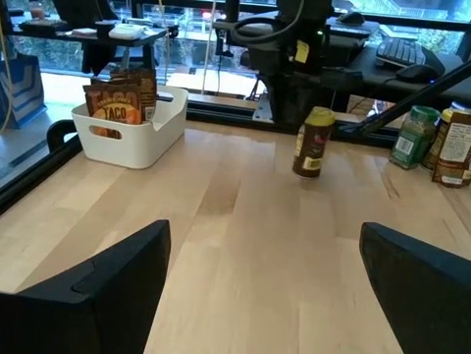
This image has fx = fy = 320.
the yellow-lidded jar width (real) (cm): 4
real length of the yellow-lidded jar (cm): 12
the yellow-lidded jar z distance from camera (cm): 49
